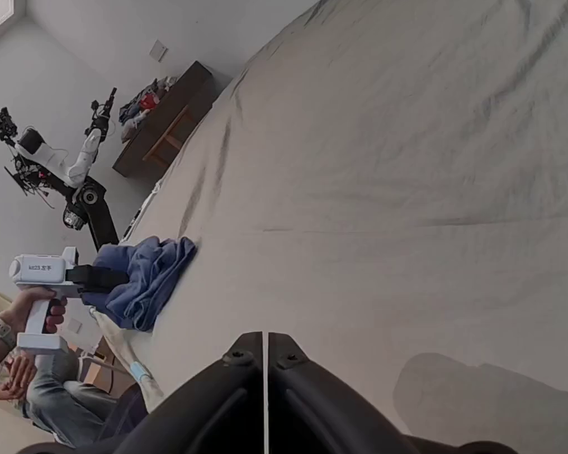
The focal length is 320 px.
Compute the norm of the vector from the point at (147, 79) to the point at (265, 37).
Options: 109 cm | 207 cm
109 cm
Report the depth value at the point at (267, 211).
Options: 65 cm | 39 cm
39 cm
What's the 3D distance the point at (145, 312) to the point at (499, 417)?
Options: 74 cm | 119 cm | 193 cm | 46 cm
46 cm
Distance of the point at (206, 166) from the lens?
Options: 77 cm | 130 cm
77 cm
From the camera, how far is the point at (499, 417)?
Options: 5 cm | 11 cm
11 cm
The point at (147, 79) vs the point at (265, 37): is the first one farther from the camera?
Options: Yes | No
Yes
